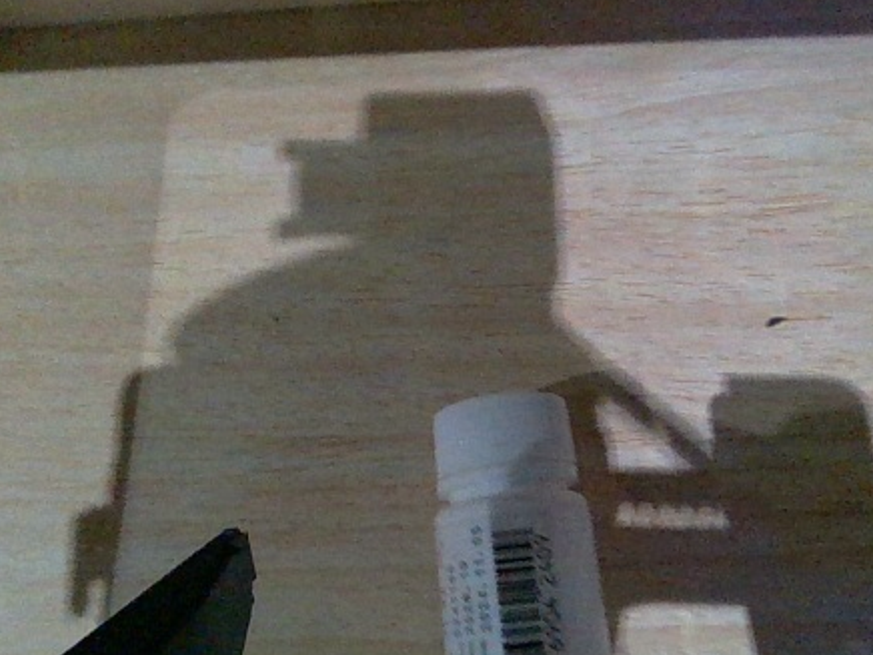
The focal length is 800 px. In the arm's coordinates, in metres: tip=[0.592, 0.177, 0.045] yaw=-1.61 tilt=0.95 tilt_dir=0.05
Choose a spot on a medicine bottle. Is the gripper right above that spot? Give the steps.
Medicine bottle: at (517, 563)
Spot straight below the gripper: (577, 603)
Error right in the picture ≈ -0.009 m
Error up in the picture ≈ 0.006 m
Picture right, in the arm's axes = (cos(yaw), sin(yaw)) = (cos(-1.61), sin(-1.61)) = (-0.039, -0.999)
Picture up, in the arm's axes = (-sin(yaw), cos(yaw)) = (0.999, -0.039)
Move = error right × picture right + error up × picture up = -0.009 × (-0.039, -0.999) + 0.006 × (0.999, -0.039) = (0.006, 0.009) m
New position = tip + move = (0.592, 0.177) + (0.006, 0.009) = (0.598, 0.186) m
Distance to move = √(0.006² + 0.009²) = 0.011 m
Lined up (within 0.02 m)? 0.011 < 0.02, so yes
